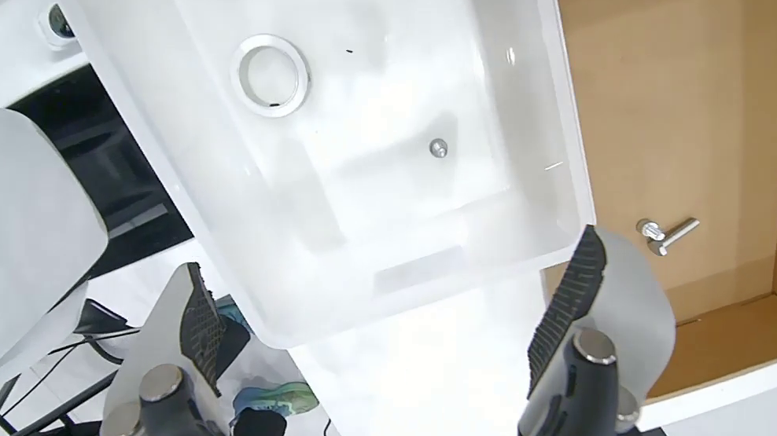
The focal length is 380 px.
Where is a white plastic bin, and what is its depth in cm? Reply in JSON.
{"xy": [329, 217], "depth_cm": 29.4}
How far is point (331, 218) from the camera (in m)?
0.294
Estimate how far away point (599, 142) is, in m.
0.268
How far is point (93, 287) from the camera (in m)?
0.695
